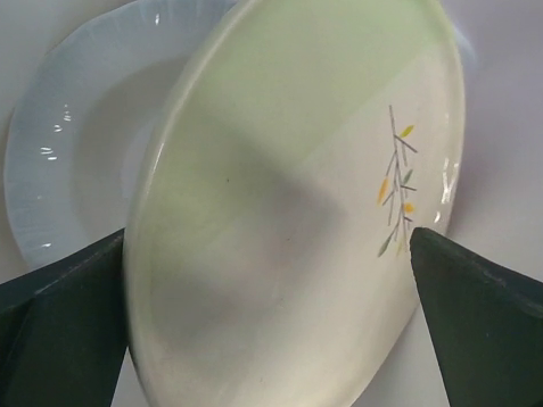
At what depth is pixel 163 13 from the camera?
19.9 centimetres

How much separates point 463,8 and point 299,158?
0.246m

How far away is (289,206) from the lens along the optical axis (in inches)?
6.43

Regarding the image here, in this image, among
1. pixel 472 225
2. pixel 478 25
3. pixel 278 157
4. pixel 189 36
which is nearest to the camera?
pixel 278 157

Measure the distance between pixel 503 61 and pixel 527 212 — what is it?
14.2 cm

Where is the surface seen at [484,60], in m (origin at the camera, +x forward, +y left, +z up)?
(0.339, -0.167, 0.112)

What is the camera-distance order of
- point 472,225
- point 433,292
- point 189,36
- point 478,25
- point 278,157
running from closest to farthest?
point 433,292 → point 278,157 → point 189,36 → point 472,225 → point 478,25

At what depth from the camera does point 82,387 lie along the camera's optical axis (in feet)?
0.350

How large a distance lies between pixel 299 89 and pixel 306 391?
0.128m

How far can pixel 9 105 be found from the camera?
20.4 cm

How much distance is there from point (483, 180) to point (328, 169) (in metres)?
0.150

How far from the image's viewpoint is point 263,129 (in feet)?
0.474

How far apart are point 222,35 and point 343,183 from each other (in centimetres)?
8.5

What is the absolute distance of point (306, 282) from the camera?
0.596 feet

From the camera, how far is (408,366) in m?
0.247

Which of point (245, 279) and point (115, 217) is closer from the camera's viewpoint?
point (245, 279)

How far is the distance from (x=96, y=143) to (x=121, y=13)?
0.203 feet

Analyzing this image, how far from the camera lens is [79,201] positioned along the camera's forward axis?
0.703 ft

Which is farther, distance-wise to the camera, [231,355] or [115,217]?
[115,217]

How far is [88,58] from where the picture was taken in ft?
0.654

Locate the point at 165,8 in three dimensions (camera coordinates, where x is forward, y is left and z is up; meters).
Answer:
(0.199, 0.048, 0.088)

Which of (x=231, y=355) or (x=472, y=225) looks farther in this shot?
(x=472, y=225)

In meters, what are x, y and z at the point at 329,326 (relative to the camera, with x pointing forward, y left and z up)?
(0.201, -0.026, -0.055)
